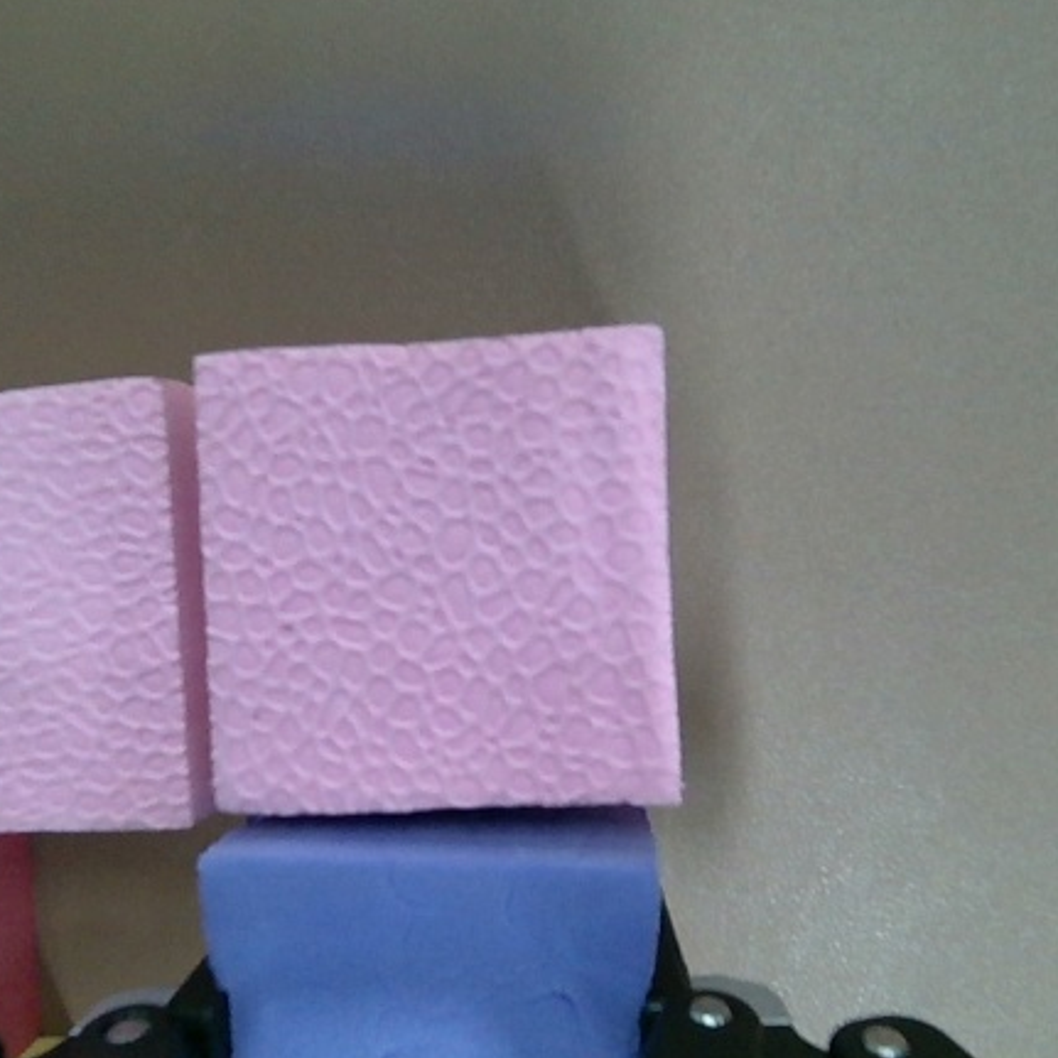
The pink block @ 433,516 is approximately 0.060 metres in width.
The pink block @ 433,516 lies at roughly 0.120 metres from the camera.
